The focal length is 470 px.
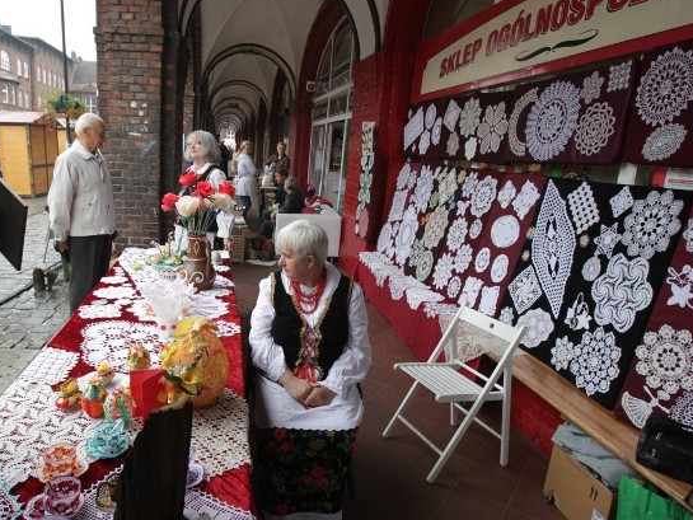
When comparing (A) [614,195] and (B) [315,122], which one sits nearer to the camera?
(A) [614,195]

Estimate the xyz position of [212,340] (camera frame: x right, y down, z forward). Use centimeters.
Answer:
(-54, 32, 182)

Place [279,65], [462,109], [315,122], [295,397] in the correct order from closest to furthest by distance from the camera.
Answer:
1. [295,397]
2. [462,109]
3. [315,122]
4. [279,65]

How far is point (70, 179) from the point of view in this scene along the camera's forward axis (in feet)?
11.5

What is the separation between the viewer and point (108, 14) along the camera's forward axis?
18.1ft

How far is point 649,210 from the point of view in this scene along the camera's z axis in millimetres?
2909

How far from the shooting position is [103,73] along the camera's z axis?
18.4 feet

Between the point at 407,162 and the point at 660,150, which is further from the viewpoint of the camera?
the point at 407,162

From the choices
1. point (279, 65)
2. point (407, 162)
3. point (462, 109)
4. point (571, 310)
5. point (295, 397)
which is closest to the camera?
point (295, 397)

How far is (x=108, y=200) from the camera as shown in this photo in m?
3.83

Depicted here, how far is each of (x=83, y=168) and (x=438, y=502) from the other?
3.48 m

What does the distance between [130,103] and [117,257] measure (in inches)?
107

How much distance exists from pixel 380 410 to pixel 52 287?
4.34m

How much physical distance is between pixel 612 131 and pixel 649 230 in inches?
27.6

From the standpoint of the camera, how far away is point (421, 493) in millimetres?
2831

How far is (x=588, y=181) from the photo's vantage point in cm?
334

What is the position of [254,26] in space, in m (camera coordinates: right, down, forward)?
(-2.50, -6.21, 12.50)

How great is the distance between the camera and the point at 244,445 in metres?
1.61

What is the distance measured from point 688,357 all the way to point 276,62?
45.7 ft

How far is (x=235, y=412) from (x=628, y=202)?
2580 mm

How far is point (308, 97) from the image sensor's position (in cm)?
1269

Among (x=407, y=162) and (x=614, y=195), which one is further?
(x=407, y=162)

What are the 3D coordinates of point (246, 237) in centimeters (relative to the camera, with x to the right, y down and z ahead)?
(-170, -37, 769)
